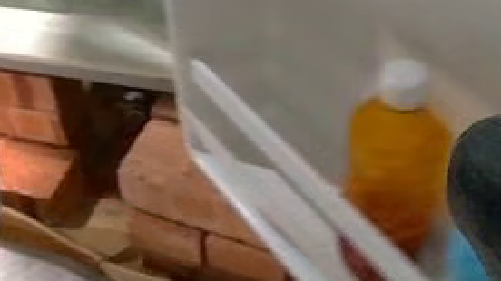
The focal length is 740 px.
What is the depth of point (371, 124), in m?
0.496
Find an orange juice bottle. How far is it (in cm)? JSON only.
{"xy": [396, 142], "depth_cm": 48.0}
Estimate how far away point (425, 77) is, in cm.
46.2
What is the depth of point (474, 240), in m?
0.096
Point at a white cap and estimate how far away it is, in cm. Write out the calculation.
Location: (405, 82)
Opposite edges: (378, 84), (429, 84)
Size in pixels = 429 - 378 = 51 px
Real size ≈ 3.2 cm
Depth = focal length × real size / size in pixels = 740 × 3.2 / 51 = 46.4 cm
